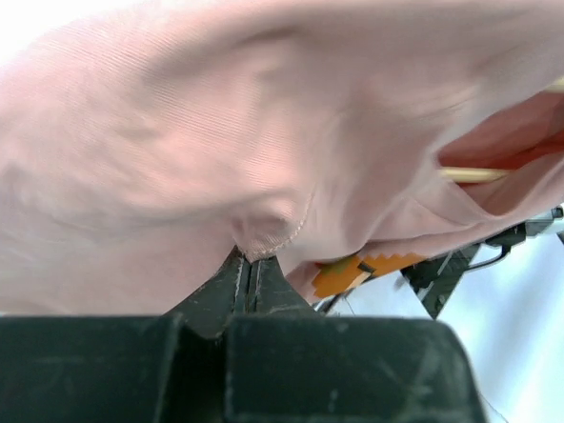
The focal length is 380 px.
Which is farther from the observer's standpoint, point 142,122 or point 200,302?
point 142,122

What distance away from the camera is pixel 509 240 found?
43.1cm

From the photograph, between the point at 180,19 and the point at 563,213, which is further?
the point at 563,213

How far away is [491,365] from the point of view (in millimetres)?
533

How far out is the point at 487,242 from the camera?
0.445 metres

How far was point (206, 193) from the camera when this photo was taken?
12.9 centimetres

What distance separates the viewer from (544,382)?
577 millimetres

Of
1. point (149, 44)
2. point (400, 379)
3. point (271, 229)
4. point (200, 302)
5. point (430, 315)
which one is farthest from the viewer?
point (430, 315)

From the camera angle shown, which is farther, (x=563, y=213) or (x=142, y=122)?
(x=563, y=213)

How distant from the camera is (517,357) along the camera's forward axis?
563 mm

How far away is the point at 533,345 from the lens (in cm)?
58.7

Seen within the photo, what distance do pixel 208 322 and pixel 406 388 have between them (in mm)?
51

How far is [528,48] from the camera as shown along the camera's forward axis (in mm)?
129

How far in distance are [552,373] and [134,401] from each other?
74.5 cm

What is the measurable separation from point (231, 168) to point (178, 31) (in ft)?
0.147

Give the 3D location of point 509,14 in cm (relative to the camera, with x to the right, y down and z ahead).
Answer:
(7.1, -6.2, 11.8)

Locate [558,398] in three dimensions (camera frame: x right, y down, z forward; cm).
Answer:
(42.3, 28.6, 58.2)

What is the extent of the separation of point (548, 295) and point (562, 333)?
6.4 centimetres

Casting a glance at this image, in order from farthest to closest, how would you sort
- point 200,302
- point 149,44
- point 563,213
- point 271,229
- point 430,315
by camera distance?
point 430,315, point 563,213, point 271,229, point 149,44, point 200,302

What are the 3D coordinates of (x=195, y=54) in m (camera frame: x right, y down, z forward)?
(-0.026, -0.047, 0.111)

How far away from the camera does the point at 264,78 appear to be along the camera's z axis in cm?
12.3

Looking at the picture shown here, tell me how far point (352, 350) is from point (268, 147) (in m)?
0.104
